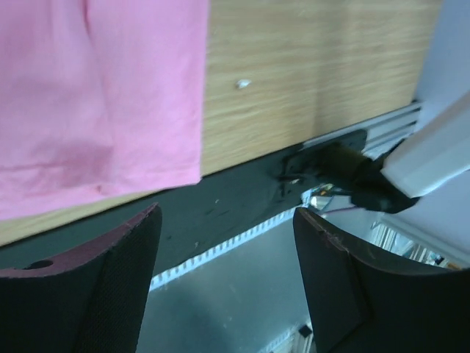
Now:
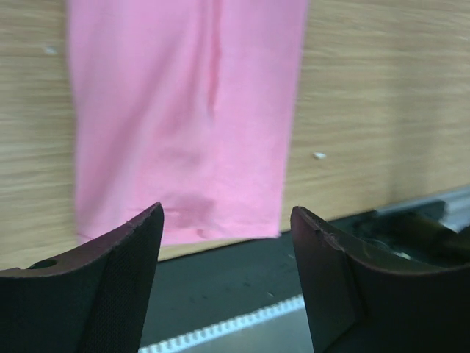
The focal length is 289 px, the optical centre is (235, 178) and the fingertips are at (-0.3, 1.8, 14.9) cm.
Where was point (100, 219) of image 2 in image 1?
out of view
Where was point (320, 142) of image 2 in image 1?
[243, 68]
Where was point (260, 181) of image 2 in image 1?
[172, 118]
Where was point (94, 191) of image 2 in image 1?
out of view
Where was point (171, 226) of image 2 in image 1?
[55, 186]
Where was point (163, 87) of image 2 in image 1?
out of view
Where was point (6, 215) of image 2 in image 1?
out of view
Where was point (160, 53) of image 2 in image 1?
out of view
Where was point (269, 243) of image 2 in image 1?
[188, 190]
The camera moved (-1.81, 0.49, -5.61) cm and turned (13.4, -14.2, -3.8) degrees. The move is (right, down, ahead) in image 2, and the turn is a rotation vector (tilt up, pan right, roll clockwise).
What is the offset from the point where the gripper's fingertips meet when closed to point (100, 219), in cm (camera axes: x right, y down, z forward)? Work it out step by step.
Same point in image 1: out of view, so can't triangulate
Depth ≈ 28.2 cm
Right of the camera ≈ -13.3 cm
Down from the camera ≈ 4.1 cm
Offset = (right, down, depth) - fingertips = (-13.3, 4.1, 28.2) - (-0.3, 1.8, 14.9) = (-13.0, 2.3, 13.3) cm
Is that point where the fingertips would close? no
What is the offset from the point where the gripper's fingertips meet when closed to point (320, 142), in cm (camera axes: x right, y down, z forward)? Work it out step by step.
Same point in image 1: (243, 68)
Lens distortion: small
With the camera's turn undone = (243, 68) rotated by (-13.4, 14.2, 3.8) degrees = (319, 141)
Disparity in x = 319 - 320 = -1 px, too small to triangulate
Depth ≈ 36.2 cm
Right of the camera = (x - centre x) × depth / focal length = (320 - 235) × 36.2 / 289 = 10.6 cm
Down from the camera = (y - centre y) × depth / focal length = (142 - 178) × 36.2 / 289 = -4.5 cm
Offset = (right, down, depth) - fingertips = (10.6, -4.5, 36.2) - (-0.3, 1.8, 14.9) = (10.9, -6.3, 21.3) cm
Is that point where the fingertips would close? no
